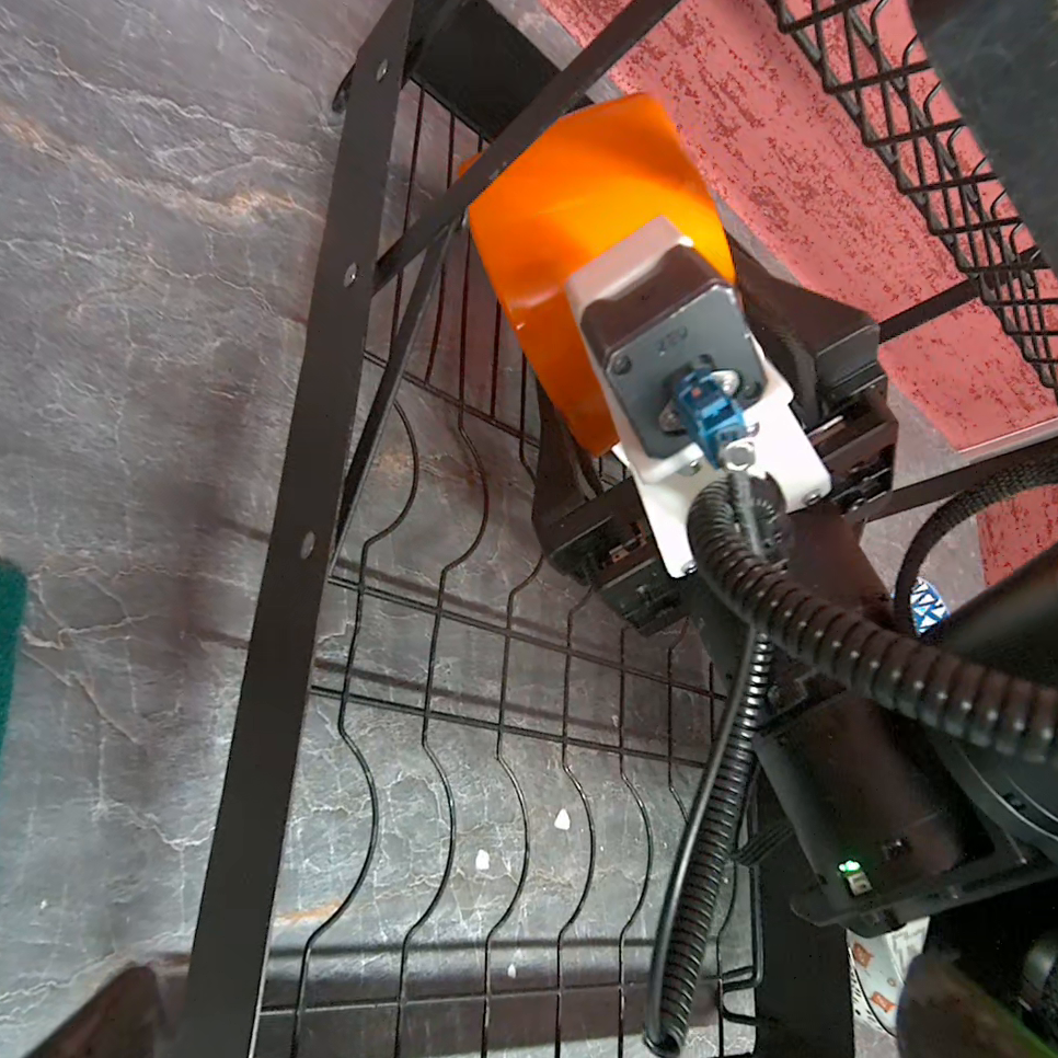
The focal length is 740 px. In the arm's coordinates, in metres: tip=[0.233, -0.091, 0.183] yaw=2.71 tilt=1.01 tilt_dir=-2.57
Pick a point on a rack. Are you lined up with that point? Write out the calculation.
Rack: pixel (376, 878)
Where the gripper would land if lowered straight down: (135, 922)
Gap right in the image ≈ 0.080 m
Gap up in the image ≈ 0.010 m
Image right, in the arm's axes = (cos(yaw), sin(yaw)) = (cos(2.71), sin(2.71)) = (-0.908, 0.418)
Image up, in the arm's axes = (-sin(yaw), cos(yaw)) = (-0.418, -0.908)
Move = gap right * image right + gap up * image up = 0.080 * (-0.908, 0.418) + 0.010 * (-0.418, -0.908) = (-0.077, 0.024) m
Goal = tip + move = (0.233, -0.091) + (-0.077, 0.024) = (0.156, -0.067) m
Length of the move = sqrt((-0.077)^2 + 0.024^2) = 0.081 m
Lined up (within 0.02 m)? 0.081 >= 0.02, so no
